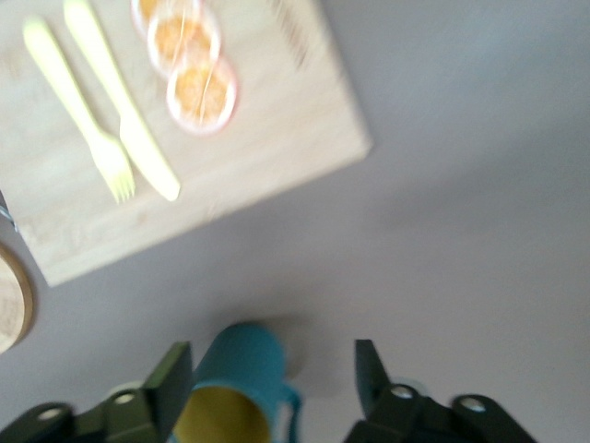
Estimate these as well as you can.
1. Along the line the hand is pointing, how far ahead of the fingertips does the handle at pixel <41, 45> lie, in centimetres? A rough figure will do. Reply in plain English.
Something like 16 centimeters.
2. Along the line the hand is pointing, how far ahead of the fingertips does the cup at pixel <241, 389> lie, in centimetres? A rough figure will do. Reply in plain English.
Something like 7 centimeters.
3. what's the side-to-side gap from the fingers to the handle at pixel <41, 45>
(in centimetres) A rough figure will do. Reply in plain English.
I'd say 20 centimeters left.
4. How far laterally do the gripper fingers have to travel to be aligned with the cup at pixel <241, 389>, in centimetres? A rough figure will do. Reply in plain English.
Should be 3 centimeters left.
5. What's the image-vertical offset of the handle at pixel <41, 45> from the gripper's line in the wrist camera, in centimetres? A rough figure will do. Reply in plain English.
You need 19 centimeters up.
